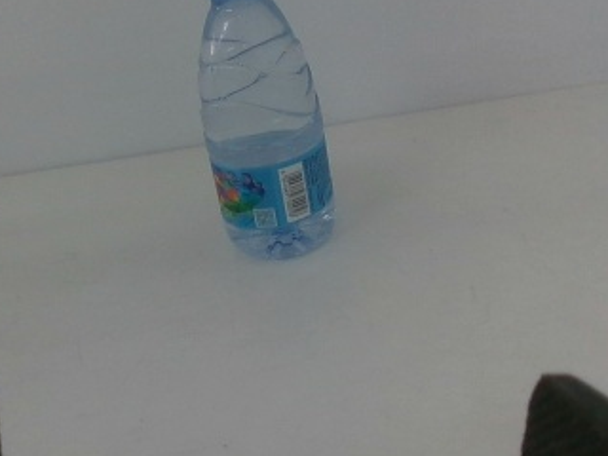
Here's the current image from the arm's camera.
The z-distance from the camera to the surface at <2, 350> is 445 millimetres.
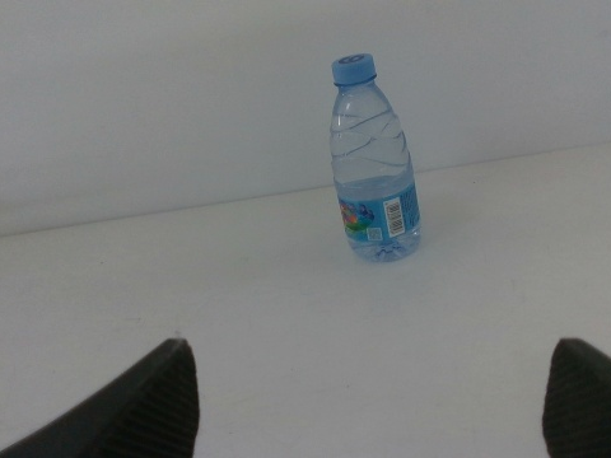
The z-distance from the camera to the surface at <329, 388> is 365 millimetres.
